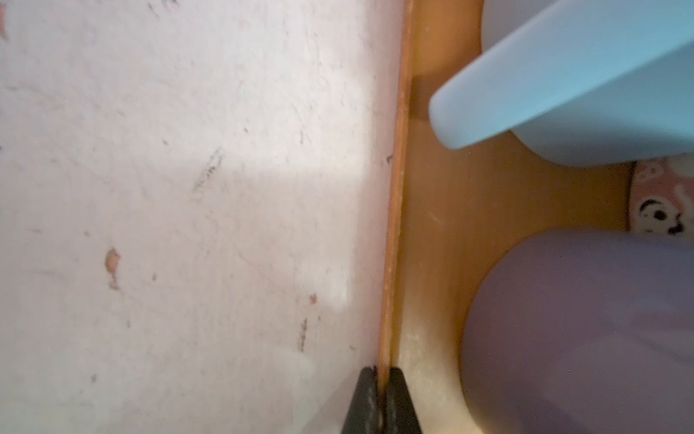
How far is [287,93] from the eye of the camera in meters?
0.09

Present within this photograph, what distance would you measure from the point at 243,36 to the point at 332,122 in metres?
0.03

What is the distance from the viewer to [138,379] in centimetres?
9.2

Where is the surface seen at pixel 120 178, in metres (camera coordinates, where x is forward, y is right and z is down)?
(0.087, -0.061, -0.010)

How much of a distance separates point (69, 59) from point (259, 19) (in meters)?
0.05

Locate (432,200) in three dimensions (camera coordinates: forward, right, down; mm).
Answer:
(96, 29, -5)

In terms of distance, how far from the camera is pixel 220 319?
93 mm

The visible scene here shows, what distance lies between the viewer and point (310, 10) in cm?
8.9

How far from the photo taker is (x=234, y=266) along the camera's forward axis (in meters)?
0.09

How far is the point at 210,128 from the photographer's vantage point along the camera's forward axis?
8.9cm

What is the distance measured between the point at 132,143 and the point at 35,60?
0.03 m

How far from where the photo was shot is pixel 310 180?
9.3 cm

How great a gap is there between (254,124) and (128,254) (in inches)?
1.93

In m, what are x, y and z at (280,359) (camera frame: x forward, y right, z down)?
(0.096, -0.021, 0.043)

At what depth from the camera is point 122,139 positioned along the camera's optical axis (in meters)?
0.09

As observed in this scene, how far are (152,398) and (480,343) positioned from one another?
10.1 centimetres

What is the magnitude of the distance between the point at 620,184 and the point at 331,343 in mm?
124

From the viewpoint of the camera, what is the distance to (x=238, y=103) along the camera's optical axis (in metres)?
0.09
